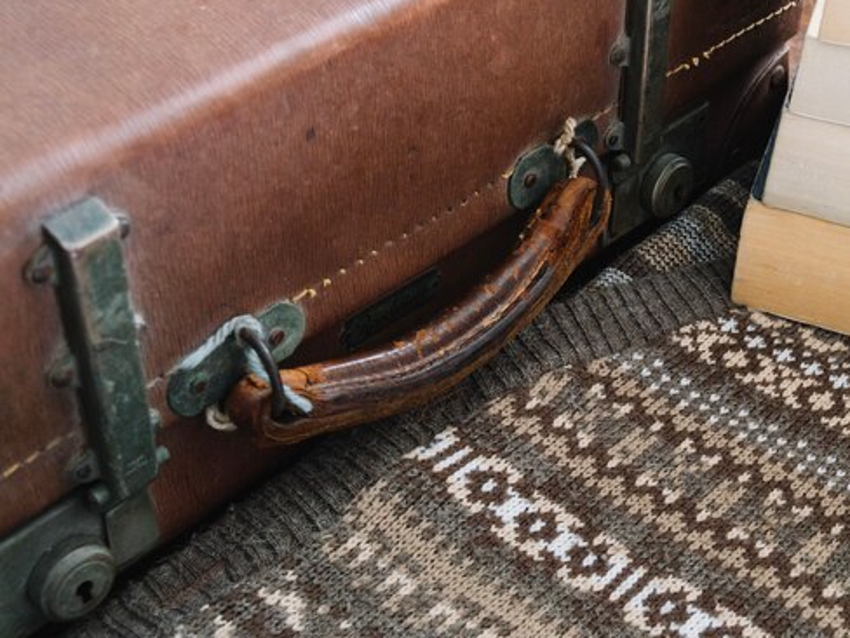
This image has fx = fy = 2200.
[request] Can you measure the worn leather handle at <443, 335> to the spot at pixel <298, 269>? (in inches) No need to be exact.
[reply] 2
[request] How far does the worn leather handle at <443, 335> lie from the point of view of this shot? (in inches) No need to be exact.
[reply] 26
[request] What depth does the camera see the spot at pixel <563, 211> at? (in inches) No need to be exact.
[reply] 28
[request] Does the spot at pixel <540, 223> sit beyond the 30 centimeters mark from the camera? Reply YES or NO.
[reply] YES
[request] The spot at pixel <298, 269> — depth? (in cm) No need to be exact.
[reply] 64
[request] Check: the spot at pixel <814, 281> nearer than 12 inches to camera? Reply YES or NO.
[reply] NO
